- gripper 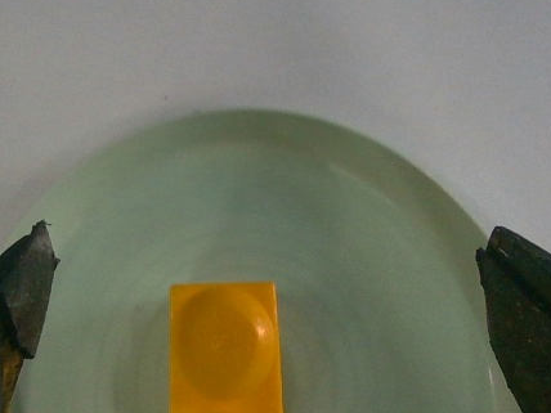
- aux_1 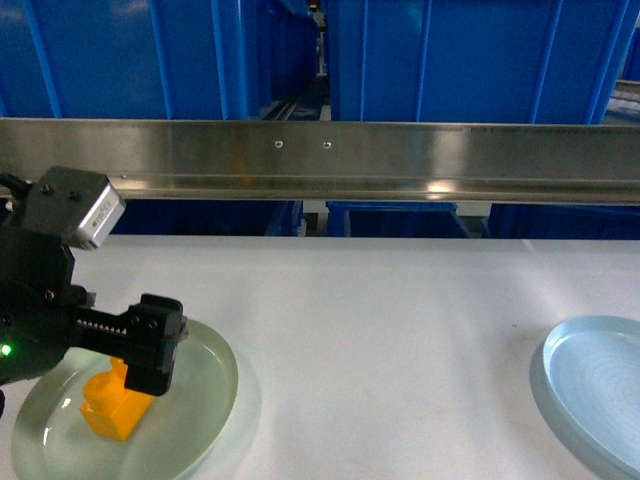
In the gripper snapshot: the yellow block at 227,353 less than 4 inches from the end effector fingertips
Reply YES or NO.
YES

